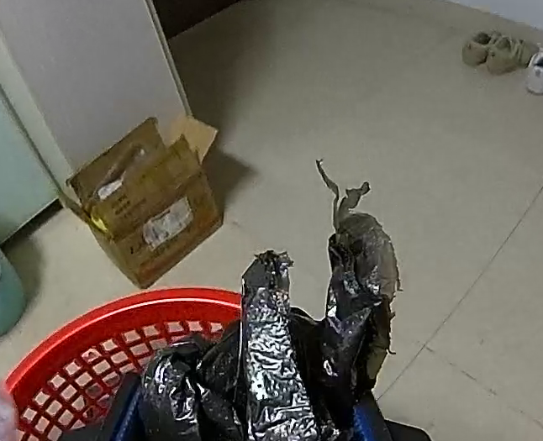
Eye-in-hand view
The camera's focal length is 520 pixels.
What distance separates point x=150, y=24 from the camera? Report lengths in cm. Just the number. 105.2
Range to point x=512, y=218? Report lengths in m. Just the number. 1.097
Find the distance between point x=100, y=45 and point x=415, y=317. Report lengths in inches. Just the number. 33.2
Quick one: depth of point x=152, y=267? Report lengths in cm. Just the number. 114.3
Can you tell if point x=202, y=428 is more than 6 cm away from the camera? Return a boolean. True
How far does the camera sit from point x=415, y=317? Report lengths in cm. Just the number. 97.8
